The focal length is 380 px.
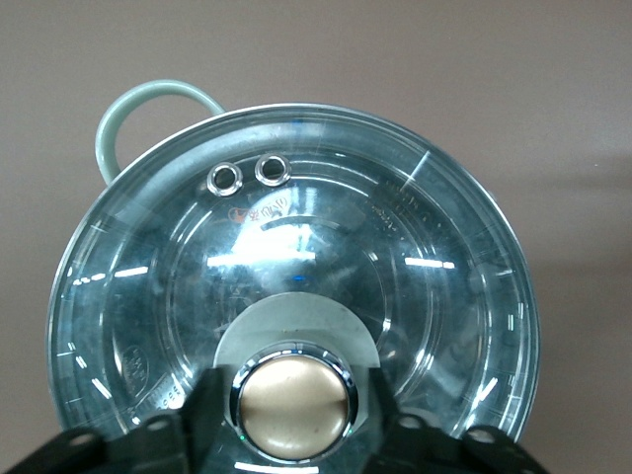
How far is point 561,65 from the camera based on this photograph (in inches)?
12.41

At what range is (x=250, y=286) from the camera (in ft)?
0.573

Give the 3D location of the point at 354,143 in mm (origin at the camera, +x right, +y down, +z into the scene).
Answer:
(15, -43, 168)

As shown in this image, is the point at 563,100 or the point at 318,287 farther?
the point at 563,100

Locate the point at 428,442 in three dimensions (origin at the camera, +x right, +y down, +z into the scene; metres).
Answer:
(0.030, 0.056, 0.105)

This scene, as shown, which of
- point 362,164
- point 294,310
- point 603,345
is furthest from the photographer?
point 603,345

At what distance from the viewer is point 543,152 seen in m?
0.319

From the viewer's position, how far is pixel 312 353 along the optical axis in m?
0.131

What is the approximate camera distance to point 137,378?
0.180 m

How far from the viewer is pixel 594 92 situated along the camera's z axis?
31.8 centimetres

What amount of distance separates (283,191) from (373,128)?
0.158 feet

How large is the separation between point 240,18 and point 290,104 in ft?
0.607

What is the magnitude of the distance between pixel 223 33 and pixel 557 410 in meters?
0.428

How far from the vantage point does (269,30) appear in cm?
30.6

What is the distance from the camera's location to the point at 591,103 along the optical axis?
31.8 cm

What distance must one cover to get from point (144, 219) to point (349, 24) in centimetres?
23.7

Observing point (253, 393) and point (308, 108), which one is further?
point (308, 108)

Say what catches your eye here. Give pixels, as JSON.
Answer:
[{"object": "clear glass lid", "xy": [297, 295]}]
